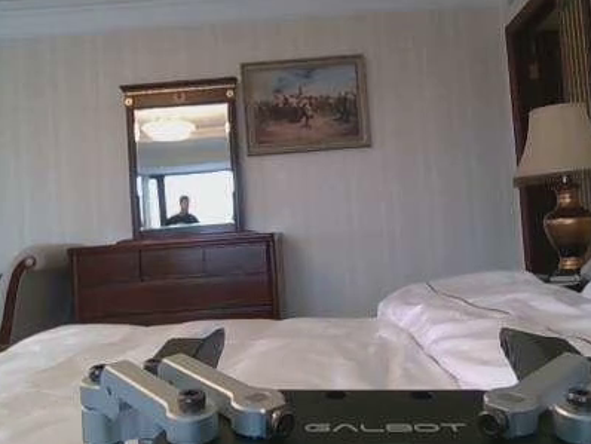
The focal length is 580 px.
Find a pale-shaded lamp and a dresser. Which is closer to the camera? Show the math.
Pale-shaded lamp: pixel (562, 149), depth ≈ 235.8 cm
Dresser: pixel (196, 276), depth ≈ 324.0 cm
Depths: 235.8 < 324.0
Answer: pale-shaded lamp
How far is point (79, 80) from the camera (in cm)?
373.9
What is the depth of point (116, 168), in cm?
372.0
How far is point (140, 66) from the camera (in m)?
3.751
